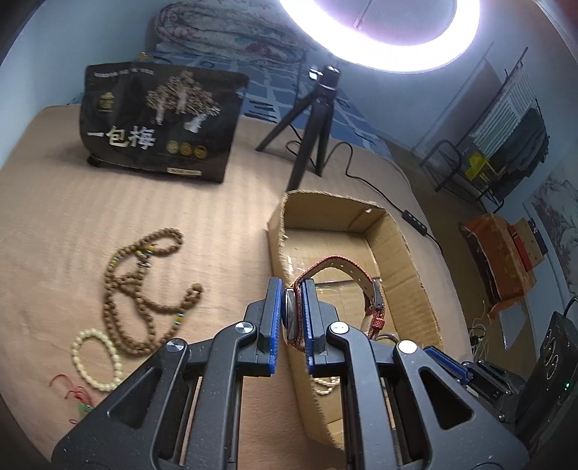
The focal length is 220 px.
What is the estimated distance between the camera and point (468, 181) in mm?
1533

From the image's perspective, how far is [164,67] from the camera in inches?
6.81

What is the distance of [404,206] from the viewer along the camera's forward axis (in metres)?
0.462

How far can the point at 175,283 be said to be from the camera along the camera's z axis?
198 millimetres

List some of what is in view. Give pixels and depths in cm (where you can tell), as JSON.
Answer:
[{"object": "red string charm", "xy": [72, 394]}, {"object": "black snack bag", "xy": [155, 123], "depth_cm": 21.8}, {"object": "cream bead bracelet", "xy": [96, 358]}, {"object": "ring light", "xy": [379, 36]}, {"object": "red-strapped watch", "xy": [343, 286], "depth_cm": 26.5}, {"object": "cardboard box", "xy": [405, 255], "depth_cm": 26.6}]

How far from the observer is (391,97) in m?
1.426

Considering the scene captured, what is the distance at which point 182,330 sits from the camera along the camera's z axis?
6.90 inches

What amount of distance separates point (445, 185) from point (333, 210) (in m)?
2.017

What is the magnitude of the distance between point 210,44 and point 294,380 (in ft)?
3.593

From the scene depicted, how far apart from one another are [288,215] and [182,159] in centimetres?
15.5

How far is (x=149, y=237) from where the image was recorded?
20.6 centimetres

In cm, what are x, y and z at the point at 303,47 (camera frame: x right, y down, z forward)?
(6.0, -79.2, 73.9)

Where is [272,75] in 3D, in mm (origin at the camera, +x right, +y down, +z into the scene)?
(-70, -616, 744)

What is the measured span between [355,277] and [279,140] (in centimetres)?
35.9

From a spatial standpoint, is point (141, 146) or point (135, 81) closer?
point (135, 81)

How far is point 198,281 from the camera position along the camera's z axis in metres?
0.210

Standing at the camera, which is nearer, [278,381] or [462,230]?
[278,381]

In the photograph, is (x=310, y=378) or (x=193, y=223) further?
(x=193, y=223)
